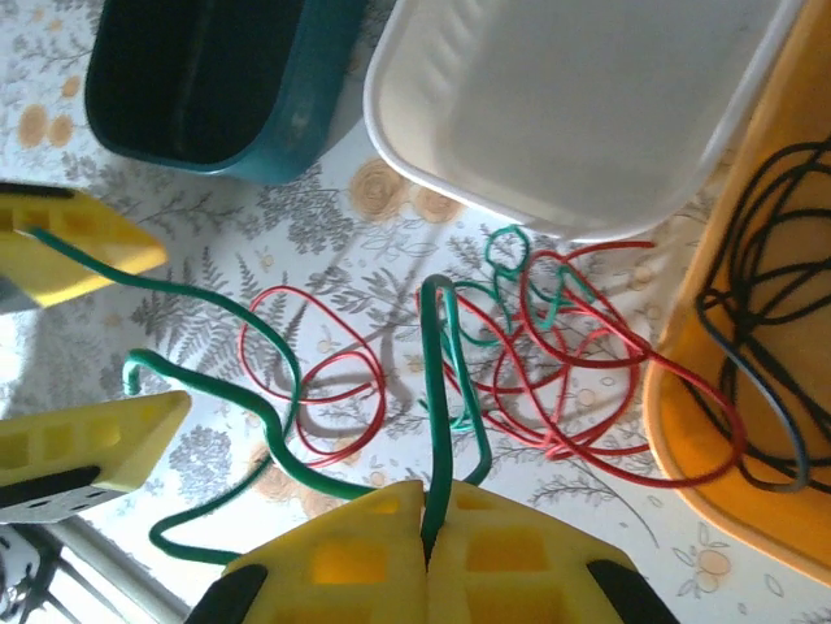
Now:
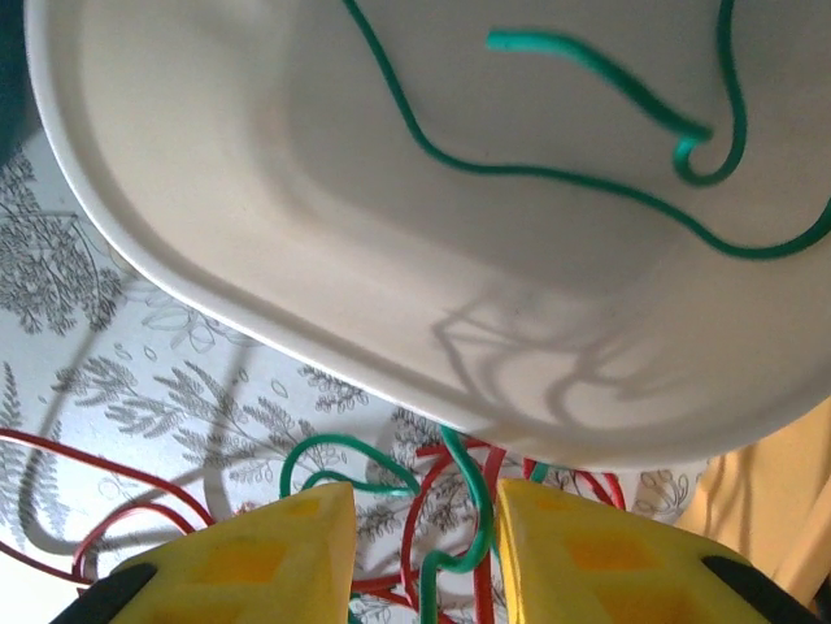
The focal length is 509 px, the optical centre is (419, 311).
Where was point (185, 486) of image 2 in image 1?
[369, 342]
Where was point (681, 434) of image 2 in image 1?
[625, 222]
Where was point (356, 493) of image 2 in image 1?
[469, 348]
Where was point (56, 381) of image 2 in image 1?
[308, 281]
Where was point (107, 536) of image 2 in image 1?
[316, 378]
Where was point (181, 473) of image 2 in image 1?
[368, 334]
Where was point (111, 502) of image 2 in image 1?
[323, 355]
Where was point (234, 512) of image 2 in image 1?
[396, 360]
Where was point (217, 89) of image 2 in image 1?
[422, 117]
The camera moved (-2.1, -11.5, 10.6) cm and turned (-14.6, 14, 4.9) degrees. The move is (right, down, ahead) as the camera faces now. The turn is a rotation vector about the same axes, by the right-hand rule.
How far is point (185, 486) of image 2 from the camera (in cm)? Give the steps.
Same point in image 1: (369, 342)
Lens distortion: small
Without the rotation = (369, 342) rotated by (14.6, -14, -4.9) degrees = (232, 219)
Disparity in y = 219 − 486 = -267 px
Pixels from centre = 219 − 311 = -92 px
Depth = (focal length × move down − pixels from centre × move ahead) ÷ disparity = (509 × (-11.5) − (-92) × 10.6) ÷ (-267) = (-5853.5 − (-975.2)) ÷ (-267) = -4878.3 ÷ (-267) = 18.3 cm
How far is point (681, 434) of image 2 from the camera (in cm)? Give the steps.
Same point in image 1: (625, 222)
Lens distortion: small
Without the rotation = (625, 222) rotated by (14.6, -14, -4.9) degrees = (487, 77)
Disparity in y = 77 − 434 = -357 px
Pixels from centre = 77 − 311 = -234 px
Depth = (focal length × move down − pixels from centre × move ahead) ÷ disparity = (509 × (-11.5) − (-234) × 10.6) ÷ (-357) = (-5853.5 − (-2480.4)) ÷ (-357) = -3373.1 ÷ (-357) = 9.4 cm
